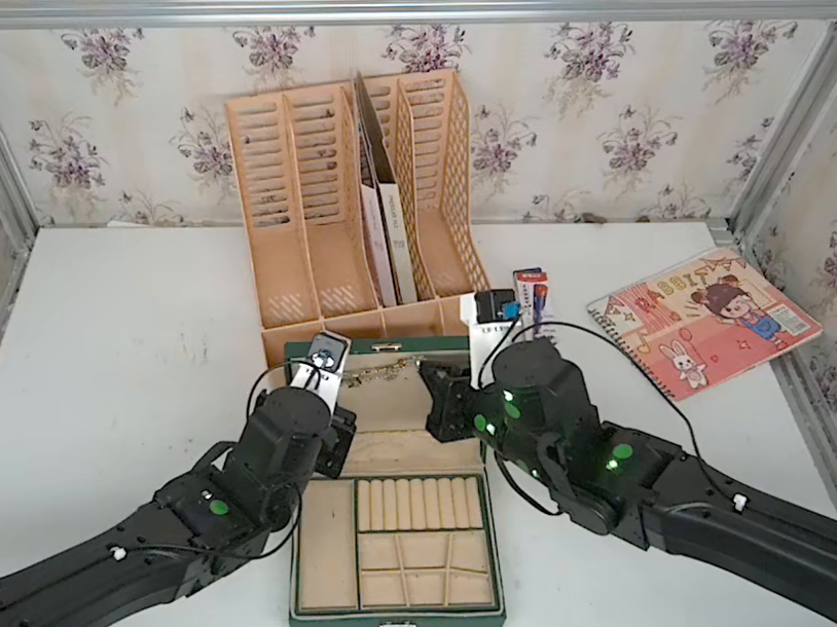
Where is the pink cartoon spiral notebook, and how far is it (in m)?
(701, 325), 1.103 m
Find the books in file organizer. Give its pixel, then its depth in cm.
(389, 201), 86.8 cm
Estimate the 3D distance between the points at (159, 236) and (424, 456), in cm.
60.6
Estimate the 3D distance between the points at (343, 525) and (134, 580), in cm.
37.8
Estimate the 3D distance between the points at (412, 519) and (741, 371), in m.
0.53
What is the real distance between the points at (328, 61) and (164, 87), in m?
0.24
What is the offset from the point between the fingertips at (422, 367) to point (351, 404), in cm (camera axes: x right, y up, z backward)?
-7.6, -5.0, -7.3
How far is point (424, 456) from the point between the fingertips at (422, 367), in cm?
16.4
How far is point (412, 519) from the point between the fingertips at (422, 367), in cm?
19.1
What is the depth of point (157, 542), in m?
0.55
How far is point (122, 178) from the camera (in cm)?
120.4
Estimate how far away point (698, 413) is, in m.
1.02
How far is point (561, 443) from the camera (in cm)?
59.5
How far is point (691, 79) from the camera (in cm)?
108.9
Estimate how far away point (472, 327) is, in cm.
70.7
